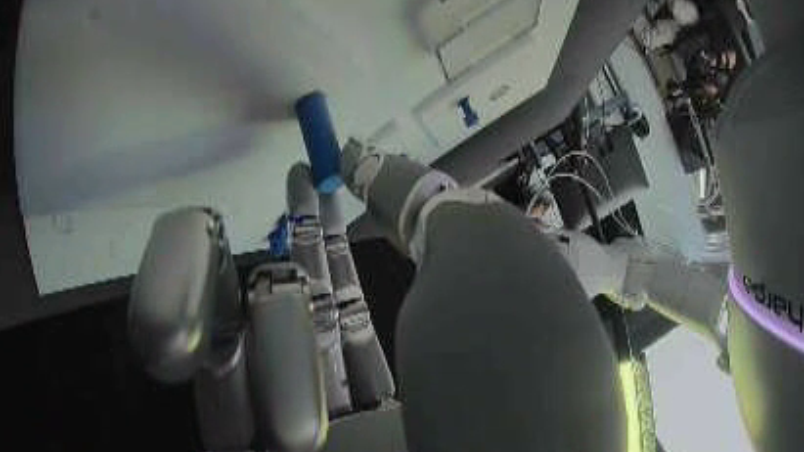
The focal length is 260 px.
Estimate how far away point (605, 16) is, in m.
0.19
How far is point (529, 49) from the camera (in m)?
0.19
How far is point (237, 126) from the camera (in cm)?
11.6
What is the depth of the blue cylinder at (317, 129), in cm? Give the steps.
True span ≈ 4.1 cm
Edges: (309, 95), (332, 190)
Span in pixels = √((332 − 309)² + (190 − 95)²) = 98 px
Depth = focal length × true span / span in pixels = 260 × 4.1 / 98 = 10.9 cm
